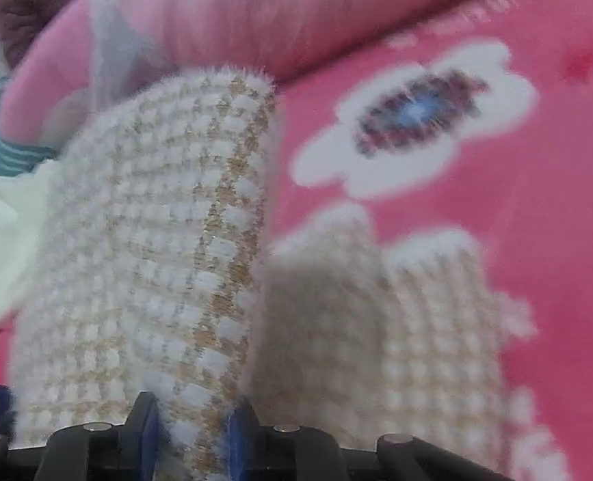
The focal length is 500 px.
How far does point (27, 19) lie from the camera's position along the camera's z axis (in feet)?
3.198

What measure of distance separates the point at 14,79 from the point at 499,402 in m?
0.850

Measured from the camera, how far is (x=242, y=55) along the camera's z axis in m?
0.641

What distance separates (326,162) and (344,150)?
2.1cm

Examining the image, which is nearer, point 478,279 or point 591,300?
point 591,300

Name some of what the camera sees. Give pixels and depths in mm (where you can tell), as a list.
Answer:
- sweater (172,252)
- bed (575,259): 247 mm

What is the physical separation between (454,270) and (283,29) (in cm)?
45.0

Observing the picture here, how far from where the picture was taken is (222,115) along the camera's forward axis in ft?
0.535

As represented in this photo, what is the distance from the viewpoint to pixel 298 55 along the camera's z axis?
2.102 ft

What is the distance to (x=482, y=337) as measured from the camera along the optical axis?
23.3 cm

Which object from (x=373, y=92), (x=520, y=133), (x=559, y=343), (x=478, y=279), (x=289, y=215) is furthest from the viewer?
(x=373, y=92)

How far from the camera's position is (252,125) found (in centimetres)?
15.9

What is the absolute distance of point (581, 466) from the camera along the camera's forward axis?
16.4 centimetres

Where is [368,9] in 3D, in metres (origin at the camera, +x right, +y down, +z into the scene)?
(0.100, -0.288, 0.592)

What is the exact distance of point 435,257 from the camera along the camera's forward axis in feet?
0.931

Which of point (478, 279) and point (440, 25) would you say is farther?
point (440, 25)

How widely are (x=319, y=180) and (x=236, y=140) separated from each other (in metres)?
0.303

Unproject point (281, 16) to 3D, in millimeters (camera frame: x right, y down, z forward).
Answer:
(-9, -282, 602)
